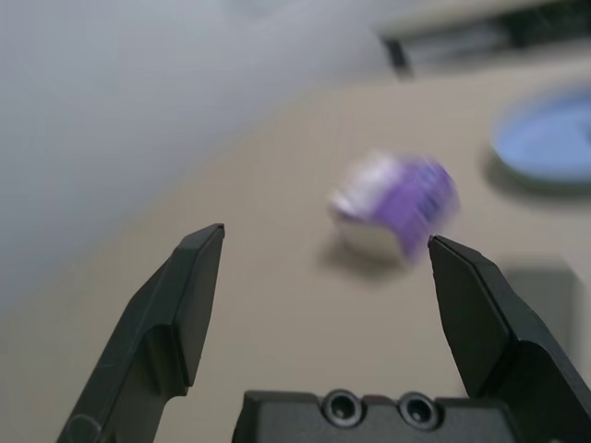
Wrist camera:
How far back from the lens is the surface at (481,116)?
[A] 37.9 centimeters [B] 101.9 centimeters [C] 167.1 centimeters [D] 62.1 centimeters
D
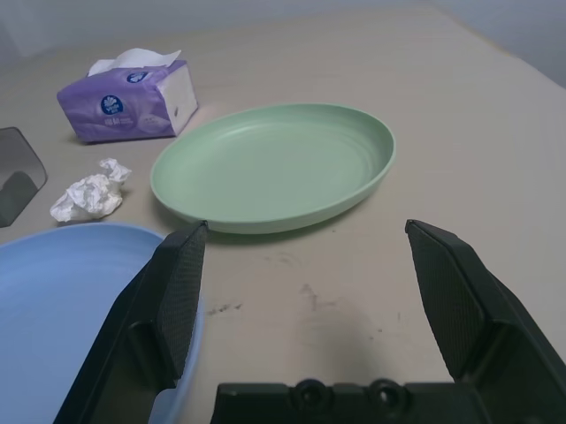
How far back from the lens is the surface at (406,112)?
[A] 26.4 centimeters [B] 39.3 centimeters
B
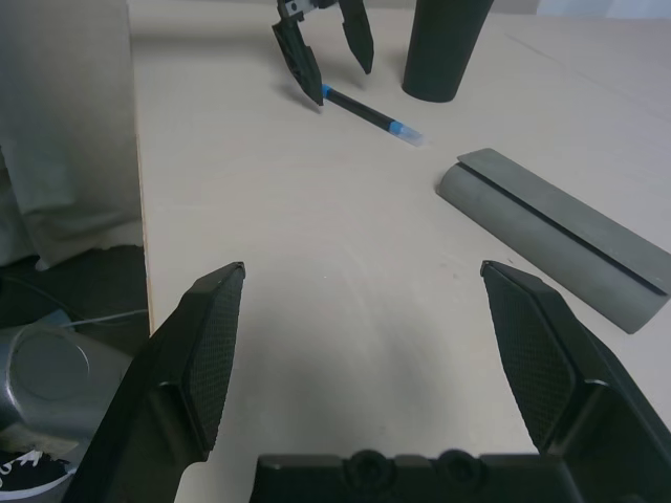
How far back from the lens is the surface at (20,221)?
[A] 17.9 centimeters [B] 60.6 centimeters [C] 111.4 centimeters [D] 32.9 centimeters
C
